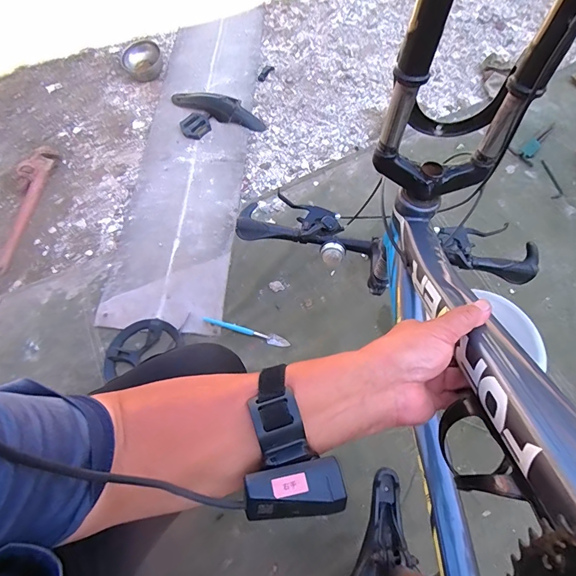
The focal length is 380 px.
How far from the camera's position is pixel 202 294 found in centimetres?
90.2

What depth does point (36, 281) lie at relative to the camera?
960 mm

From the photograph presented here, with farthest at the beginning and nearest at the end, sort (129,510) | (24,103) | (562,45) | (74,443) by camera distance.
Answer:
(24,103)
(562,45)
(129,510)
(74,443)

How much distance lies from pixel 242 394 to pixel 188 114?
1.054m

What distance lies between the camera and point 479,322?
33.1 centimetres

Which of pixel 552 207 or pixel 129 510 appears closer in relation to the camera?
pixel 129 510

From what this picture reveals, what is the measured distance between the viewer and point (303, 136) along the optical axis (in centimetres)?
111.6

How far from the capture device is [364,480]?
2.427 ft

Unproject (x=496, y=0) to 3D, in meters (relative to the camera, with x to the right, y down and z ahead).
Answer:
(0.711, -0.981, 1.297)

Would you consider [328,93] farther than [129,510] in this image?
Yes

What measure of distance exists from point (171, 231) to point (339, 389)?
2.677ft

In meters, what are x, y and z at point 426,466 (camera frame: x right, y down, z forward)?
(0.151, 0.194, 0.414)

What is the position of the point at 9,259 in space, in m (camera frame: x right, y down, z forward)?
(-0.724, -0.073, 0.987)

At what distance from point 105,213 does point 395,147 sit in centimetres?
85.6

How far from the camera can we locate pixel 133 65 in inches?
46.49

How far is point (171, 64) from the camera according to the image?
121.4 centimetres

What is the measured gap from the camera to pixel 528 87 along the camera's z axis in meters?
0.378

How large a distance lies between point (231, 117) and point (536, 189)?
2.817 ft

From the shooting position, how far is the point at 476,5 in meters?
1.284

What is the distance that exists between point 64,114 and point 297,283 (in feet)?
3.063

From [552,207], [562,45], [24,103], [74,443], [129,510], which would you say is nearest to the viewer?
[74,443]

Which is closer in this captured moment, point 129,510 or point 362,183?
point 129,510

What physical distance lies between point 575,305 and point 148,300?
0.998 meters
